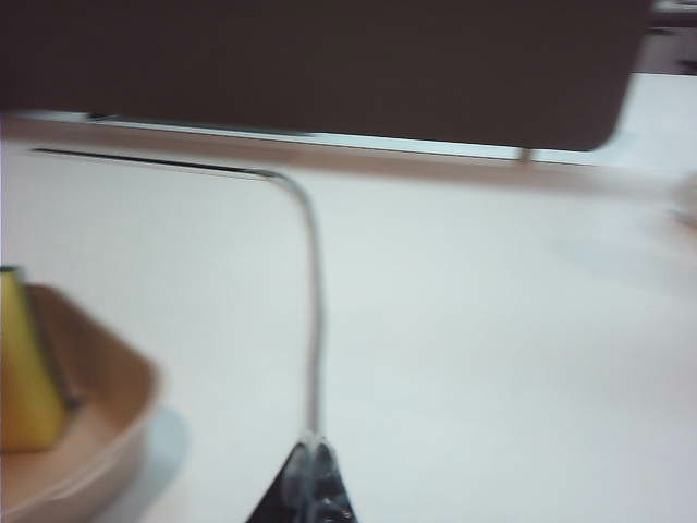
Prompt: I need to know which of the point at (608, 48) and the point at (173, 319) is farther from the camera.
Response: the point at (608, 48)

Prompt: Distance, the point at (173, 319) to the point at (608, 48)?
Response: 54.3 cm

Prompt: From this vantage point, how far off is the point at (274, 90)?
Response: 70.4 cm

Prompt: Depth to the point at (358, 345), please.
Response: 34.8 cm

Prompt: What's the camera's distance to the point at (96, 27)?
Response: 73.1 cm

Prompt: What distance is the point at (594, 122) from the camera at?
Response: 60.8 cm

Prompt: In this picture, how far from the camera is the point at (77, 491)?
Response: 20.1 cm

